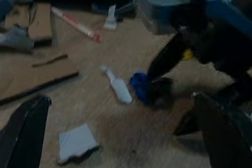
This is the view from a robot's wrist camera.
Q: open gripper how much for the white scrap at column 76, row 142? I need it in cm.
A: Somewhere near 3.8 cm.
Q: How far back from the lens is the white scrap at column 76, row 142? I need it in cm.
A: Approximately 24.8 cm.
